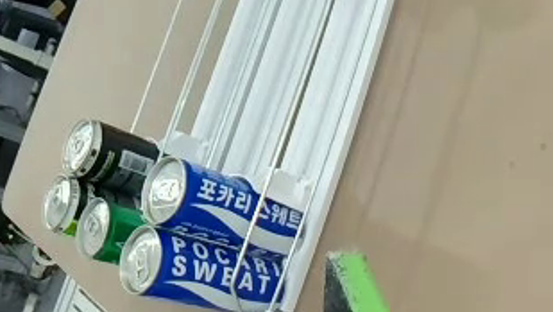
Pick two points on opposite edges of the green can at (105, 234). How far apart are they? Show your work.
Real size ≈ 5.1 cm
Edge pixels: (93, 259), (120, 205)
Apparent size = √((120 - 93)² + (259 - 205)²) = 60 px
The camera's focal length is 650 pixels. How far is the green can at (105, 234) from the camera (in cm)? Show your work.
Depth = focal length · real size / apparent size = 650 · 5.1 / 60 = 55.2 cm
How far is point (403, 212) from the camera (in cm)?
47.0
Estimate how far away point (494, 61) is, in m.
0.447
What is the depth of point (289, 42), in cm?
63.1
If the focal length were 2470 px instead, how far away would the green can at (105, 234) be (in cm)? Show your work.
Depth = focal length · real size / apparent size = 2470 · 5.1 / 60 = 209.9 cm
